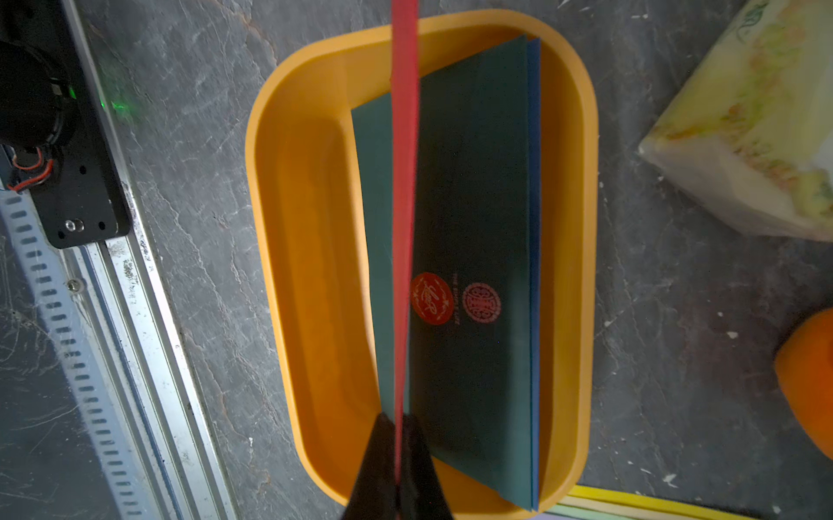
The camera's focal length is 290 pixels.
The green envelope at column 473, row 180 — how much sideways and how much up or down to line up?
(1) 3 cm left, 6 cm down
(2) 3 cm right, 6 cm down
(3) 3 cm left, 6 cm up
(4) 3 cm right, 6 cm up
4
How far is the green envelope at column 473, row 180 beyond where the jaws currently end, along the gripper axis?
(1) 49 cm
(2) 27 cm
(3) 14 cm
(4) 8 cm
4
